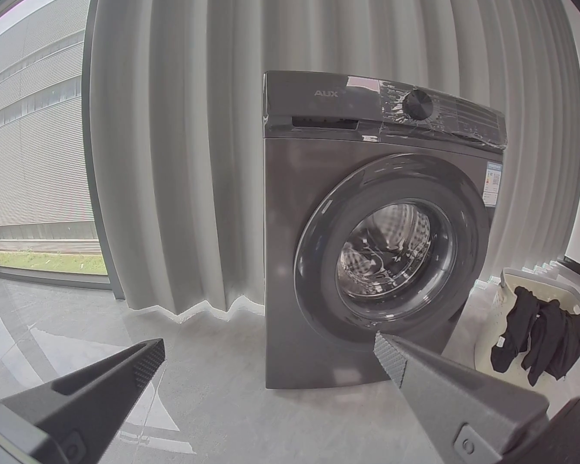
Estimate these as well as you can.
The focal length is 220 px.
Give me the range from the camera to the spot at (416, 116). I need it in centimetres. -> Approximately 37.3 cm
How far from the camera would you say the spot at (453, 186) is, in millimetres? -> Approximately 406 mm
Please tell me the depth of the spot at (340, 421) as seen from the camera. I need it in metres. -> Approximately 0.530 m
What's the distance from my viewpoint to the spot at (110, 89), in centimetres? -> Approximately 58.3 cm
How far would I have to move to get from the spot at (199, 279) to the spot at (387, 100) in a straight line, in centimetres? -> Approximately 93.5 cm
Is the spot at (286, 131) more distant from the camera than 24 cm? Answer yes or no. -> Yes
